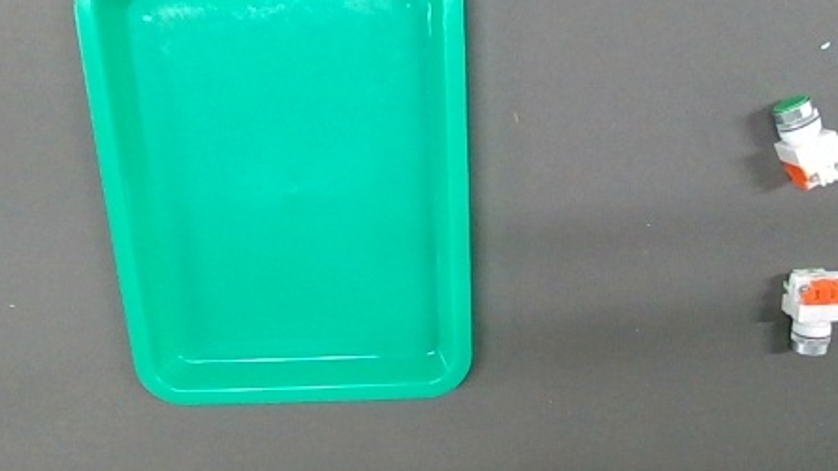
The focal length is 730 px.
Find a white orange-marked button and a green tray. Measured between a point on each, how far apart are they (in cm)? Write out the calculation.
White orange-marked button: at (814, 309), depth ~ 54.8 cm
Green tray: at (279, 170), depth ~ 54.8 cm
Difference in the image plane ~ 41.6 cm
Depth difference = 54.8 - 54.8 = 0.0 cm
Total distance = sqrt(difference in the image plane**2 + depth difference**2) = sqrt(41.6**2 + 0.0**2) = 41.6 cm
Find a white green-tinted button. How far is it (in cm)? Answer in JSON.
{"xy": [806, 147], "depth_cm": 50.8}
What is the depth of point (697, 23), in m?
0.52
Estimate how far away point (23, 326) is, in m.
0.59
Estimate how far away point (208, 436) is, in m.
0.62
